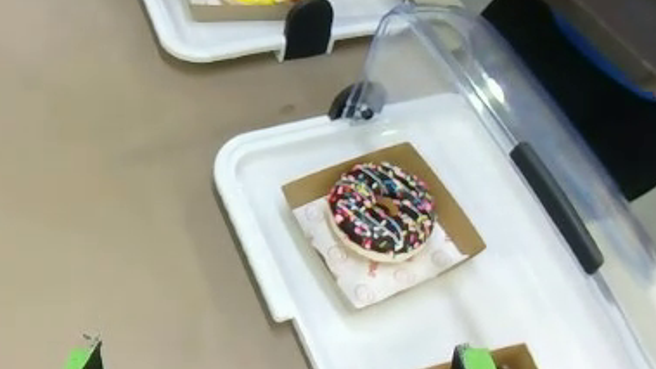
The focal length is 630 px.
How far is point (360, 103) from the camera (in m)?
0.567
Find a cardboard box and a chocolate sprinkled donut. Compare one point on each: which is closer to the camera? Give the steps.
Cardboard box: at (220, 11), depth: about 67.9 cm
Chocolate sprinkled donut: at (381, 208), depth: about 52.6 cm
Depths: 52.6 < 67.9
Closer to the camera: chocolate sprinkled donut
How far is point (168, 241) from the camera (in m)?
0.531
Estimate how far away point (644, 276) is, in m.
0.477
